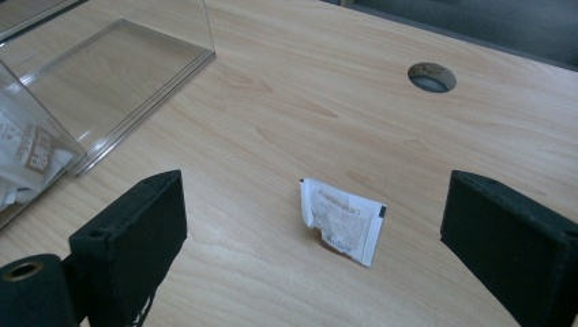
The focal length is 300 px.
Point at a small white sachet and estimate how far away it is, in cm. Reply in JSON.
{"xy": [345, 220], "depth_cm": 21.4}
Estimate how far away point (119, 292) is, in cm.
6.1
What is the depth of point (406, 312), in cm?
18.4
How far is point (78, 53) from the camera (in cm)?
33.7
